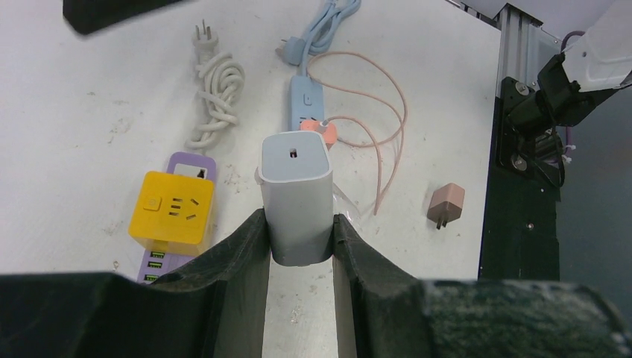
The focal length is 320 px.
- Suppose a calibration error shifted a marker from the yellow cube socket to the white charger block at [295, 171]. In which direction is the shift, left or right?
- Right.
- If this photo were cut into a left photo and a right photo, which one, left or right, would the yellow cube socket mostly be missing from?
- Right.
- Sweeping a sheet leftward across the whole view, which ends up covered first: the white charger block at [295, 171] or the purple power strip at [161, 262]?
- The white charger block.
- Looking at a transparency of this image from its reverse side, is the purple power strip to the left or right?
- Right.
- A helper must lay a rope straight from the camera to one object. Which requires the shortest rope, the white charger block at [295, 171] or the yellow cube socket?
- The white charger block.
